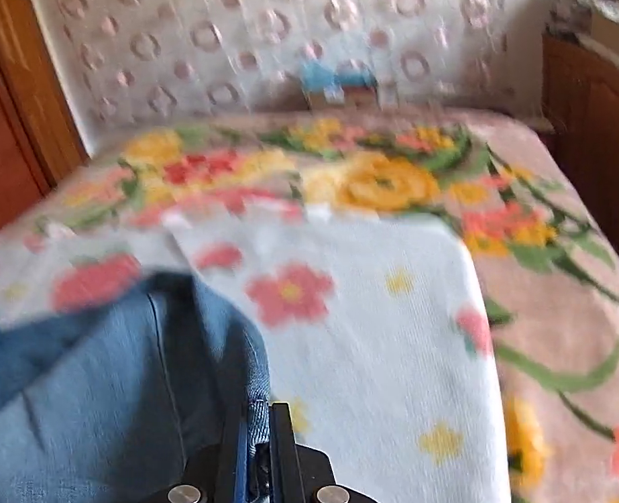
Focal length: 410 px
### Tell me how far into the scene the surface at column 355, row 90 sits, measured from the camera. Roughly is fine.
1.73 meters

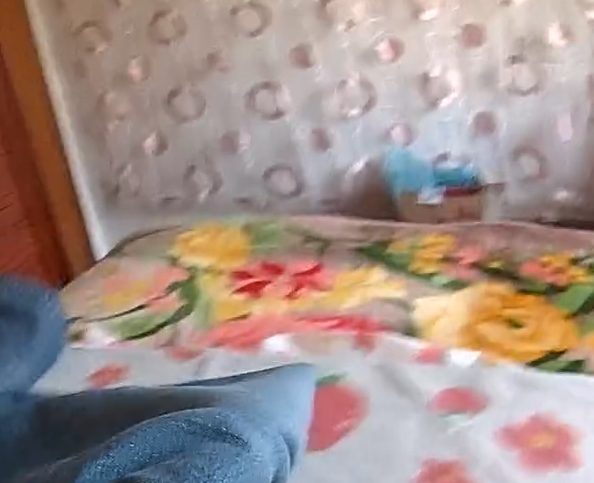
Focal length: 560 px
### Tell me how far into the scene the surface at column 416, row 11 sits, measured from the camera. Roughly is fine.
1.87 meters

